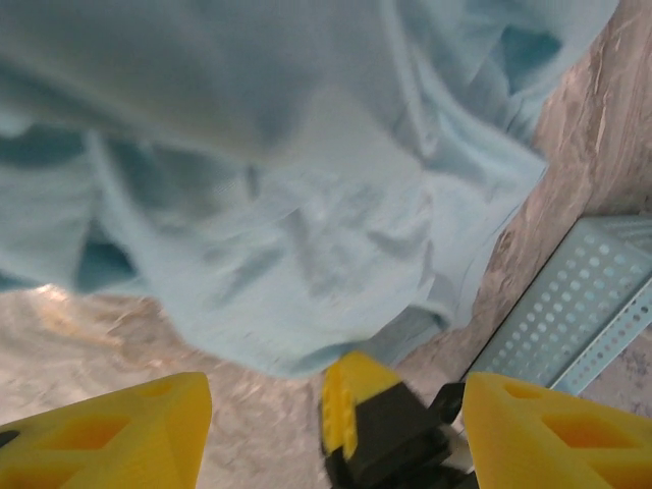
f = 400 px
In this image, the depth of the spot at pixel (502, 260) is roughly 36.0 centimetres.
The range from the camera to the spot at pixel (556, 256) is 41.1 centimetres.
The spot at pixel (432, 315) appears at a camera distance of 34.8 centimetres.
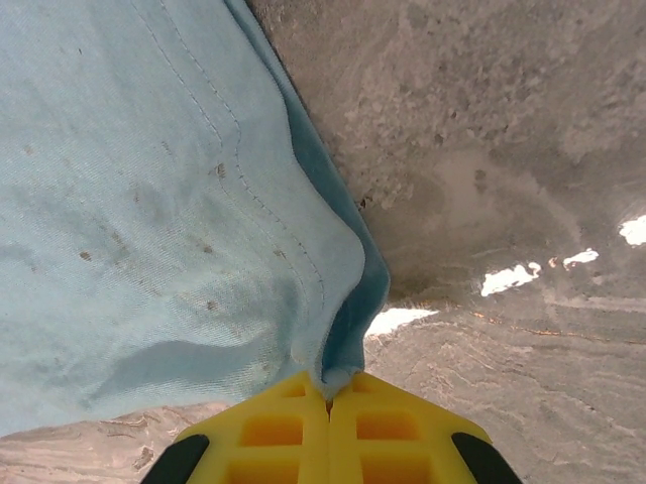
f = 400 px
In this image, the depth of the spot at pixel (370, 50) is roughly 8.0 centimetres.
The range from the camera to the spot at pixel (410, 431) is 7.1 centimetres.
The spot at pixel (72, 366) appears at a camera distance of 16.4 centimetres.
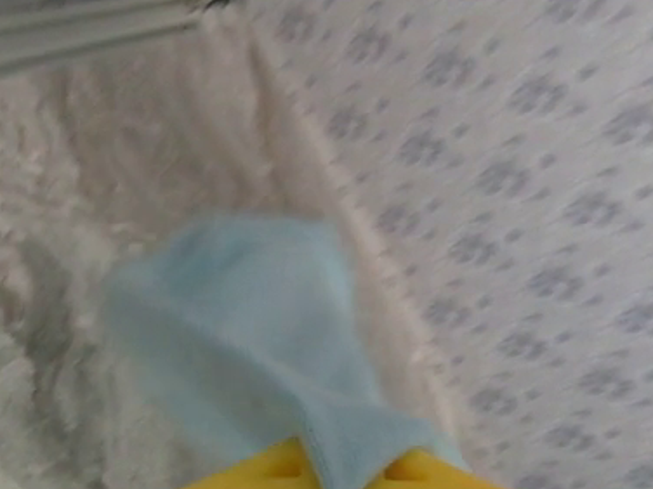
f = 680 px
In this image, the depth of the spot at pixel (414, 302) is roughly 76.0 centimetres.
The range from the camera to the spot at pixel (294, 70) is 72.3 centimetres.
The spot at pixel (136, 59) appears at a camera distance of 57.9 centimetres.
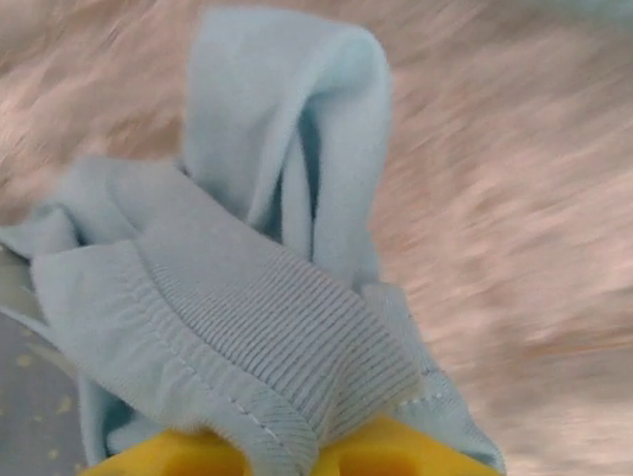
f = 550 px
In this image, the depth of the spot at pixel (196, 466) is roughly 7.1 centimetres.
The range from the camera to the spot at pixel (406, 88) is 28.7 centimetres.
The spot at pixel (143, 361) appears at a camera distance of 7.7 centimetres.
